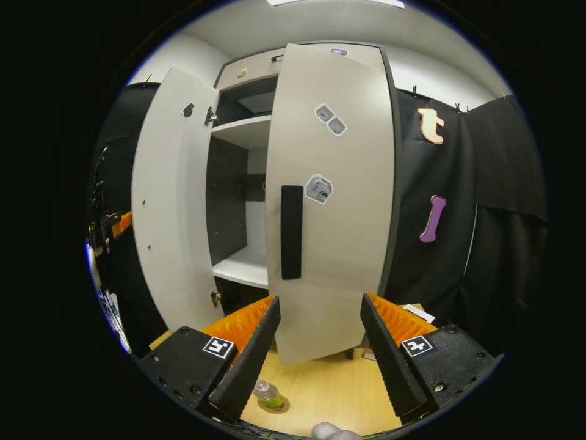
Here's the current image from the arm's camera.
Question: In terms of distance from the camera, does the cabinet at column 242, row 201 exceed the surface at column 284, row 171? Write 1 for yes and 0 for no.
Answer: 1

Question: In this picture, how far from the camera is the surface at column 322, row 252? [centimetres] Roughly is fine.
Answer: 32

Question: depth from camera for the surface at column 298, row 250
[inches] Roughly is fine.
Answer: 12

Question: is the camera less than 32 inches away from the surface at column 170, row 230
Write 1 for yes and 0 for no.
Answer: 1

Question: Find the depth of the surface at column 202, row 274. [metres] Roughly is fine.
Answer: 0.45

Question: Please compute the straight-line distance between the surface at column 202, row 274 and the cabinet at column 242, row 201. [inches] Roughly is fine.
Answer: 14

